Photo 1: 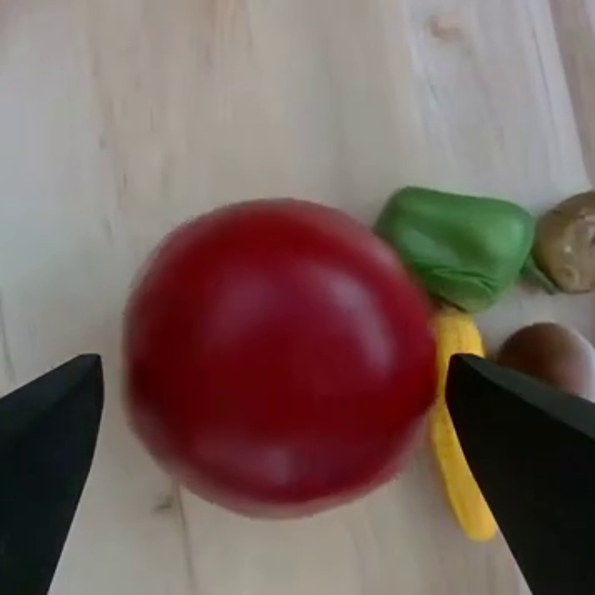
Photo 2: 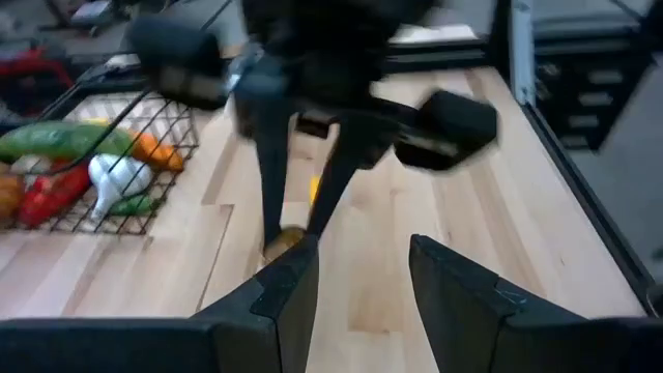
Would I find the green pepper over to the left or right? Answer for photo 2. left
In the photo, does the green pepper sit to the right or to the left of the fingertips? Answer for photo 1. right
